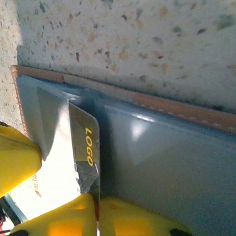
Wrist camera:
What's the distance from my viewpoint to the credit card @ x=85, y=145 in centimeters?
8.8 cm
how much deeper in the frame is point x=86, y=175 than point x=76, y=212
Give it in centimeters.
2.2 cm
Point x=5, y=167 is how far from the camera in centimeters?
11.2 cm
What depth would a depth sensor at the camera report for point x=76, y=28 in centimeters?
8.4 cm
